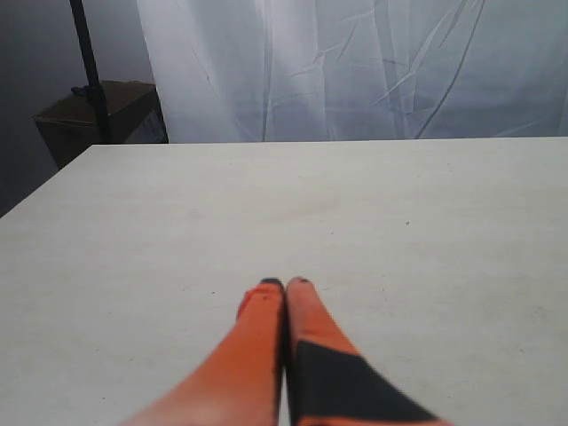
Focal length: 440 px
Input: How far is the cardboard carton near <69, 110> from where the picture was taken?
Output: Roughly 90.0 centimetres from the viewpoint.
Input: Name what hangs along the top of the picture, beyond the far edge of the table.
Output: Translucent plastic sheeting
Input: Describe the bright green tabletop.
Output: The tabletop isn't green; it is a pale cream or off-white colour.
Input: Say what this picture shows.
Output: A pale, empty tabletop is seen from behind a blurry orange-and-black gripper, with translucent plastic sheeting hanging behind it and a brown box and dark pole at the upper left.
